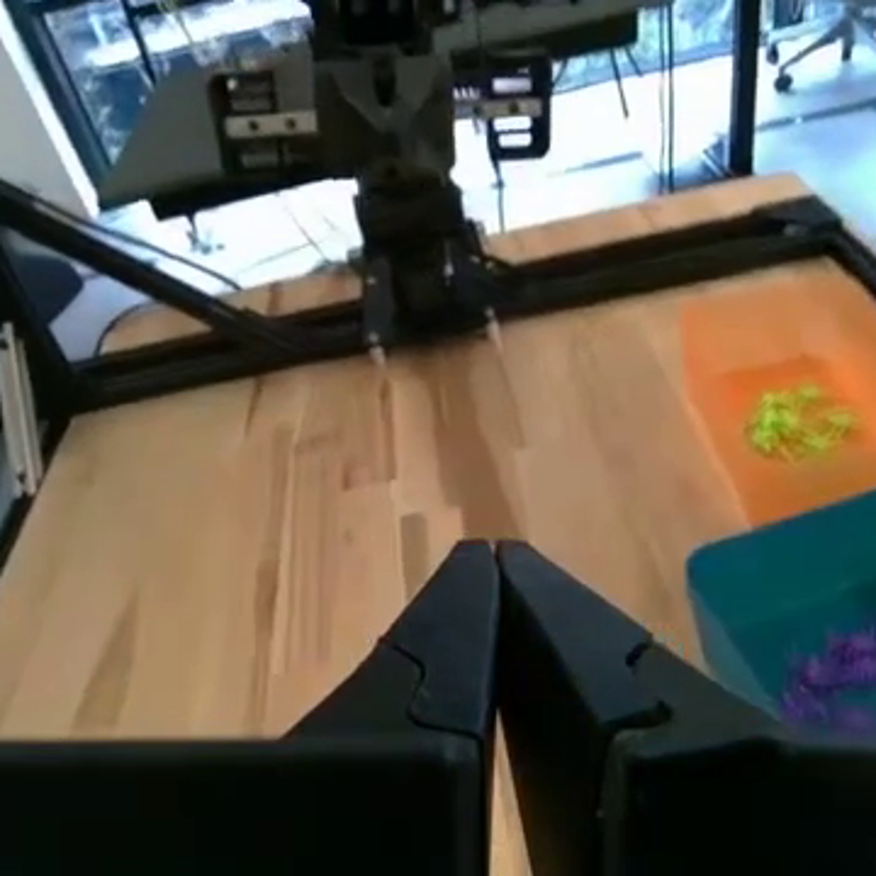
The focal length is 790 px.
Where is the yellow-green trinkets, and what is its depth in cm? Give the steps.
Pixel: (801, 419)
Edge pixels: (746, 433), (851, 412)
Apparent size = sqrt((851 - 746)^2 + (433 - 412)^2) = 107 px
Real size: about 7.4 cm
Depth = focal length * real size / apparent size = 790 * 7.4 / 107 = 54.6 cm
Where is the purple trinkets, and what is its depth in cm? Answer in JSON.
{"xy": [843, 655], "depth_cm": 41.3}
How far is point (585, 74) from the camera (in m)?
3.519
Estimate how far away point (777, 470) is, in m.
0.526
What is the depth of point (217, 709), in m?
0.474
